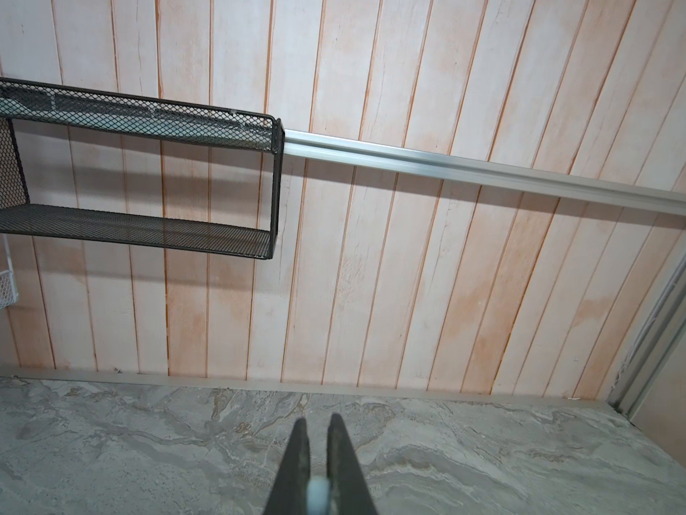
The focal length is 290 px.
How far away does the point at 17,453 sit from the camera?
0.992 ft

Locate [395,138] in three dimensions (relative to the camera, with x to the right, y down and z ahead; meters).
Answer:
(0.071, -0.158, 0.422)

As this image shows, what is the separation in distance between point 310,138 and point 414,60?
172 millimetres

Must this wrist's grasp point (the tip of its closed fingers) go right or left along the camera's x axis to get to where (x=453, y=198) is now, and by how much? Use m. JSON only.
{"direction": "right", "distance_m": 0.177}

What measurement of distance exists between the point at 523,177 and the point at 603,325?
0.347 metres

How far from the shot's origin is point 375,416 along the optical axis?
1.506ft

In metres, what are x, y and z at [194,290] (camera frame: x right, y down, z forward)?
(-0.239, 0.050, 0.440)

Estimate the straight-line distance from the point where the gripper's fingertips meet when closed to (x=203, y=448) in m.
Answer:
0.363

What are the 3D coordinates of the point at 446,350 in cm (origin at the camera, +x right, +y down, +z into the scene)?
(18.4, 15.8, 53.7)

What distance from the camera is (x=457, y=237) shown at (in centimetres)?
48.4

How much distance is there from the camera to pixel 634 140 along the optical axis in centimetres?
47.8

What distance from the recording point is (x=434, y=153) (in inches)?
15.85

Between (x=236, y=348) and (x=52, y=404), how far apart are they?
254 millimetres

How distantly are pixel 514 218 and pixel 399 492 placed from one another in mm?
410

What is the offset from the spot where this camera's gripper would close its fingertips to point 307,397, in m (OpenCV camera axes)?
(-0.052, 0.163, 0.372)

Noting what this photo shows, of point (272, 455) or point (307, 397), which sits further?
point (307, 397)

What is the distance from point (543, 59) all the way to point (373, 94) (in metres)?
0.236

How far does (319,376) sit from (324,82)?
43.7 cm

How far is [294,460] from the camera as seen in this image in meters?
0.072

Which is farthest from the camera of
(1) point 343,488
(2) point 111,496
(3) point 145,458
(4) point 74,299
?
(4) point 74,299

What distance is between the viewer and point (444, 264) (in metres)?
0.493

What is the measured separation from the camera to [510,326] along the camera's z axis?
547mm

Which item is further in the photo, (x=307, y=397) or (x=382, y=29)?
(x=307, y=397)

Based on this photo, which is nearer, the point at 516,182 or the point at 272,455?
the point at 272,455

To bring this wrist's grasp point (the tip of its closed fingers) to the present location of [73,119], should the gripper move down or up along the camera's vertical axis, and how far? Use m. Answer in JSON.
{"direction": "up", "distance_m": 0.169}

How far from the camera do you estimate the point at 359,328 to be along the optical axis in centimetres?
49.8

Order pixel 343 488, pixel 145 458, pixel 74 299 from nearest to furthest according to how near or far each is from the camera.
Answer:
pixel 343 488 < pixel 145 458 < pixel 74 299
